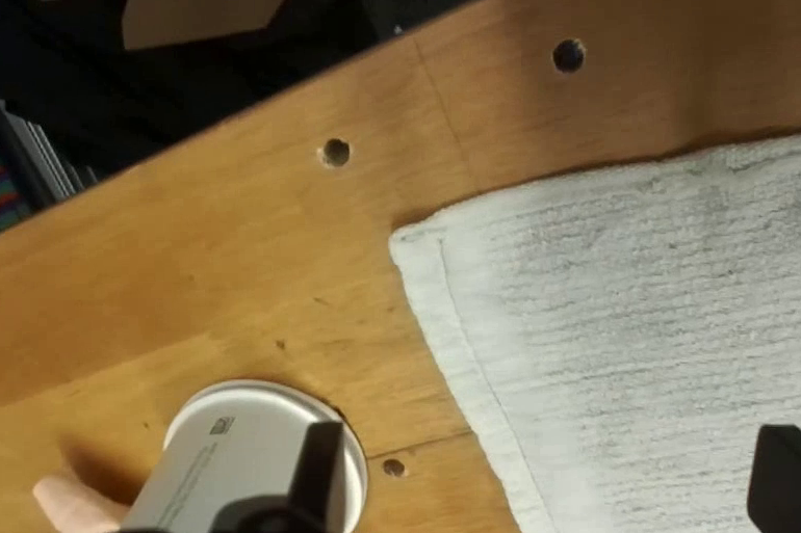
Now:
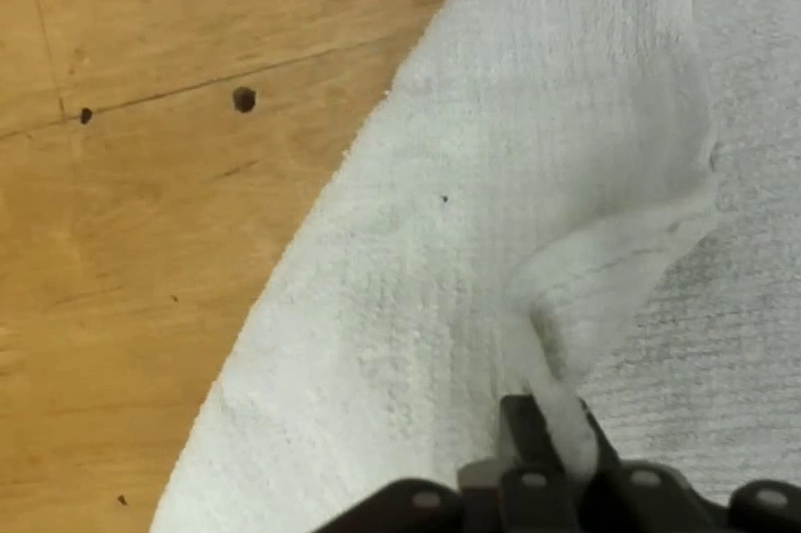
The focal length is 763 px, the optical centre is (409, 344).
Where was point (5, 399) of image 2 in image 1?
out of view
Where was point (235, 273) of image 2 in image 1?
hidden
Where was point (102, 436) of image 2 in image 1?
out of view
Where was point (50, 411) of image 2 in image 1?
out of view
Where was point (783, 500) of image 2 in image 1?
on the gripper
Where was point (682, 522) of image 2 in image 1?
on the gripper
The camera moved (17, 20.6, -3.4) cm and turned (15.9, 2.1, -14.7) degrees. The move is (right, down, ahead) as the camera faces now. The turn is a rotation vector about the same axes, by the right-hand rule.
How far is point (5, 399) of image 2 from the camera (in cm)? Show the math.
Match in image 1: out of view, so can't triangulate
Depth by eye: about 33.7 cm
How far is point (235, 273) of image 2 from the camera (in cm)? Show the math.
Match in image 1: hidden, so can't triangulate
Depth by eye: about 29.7 cm
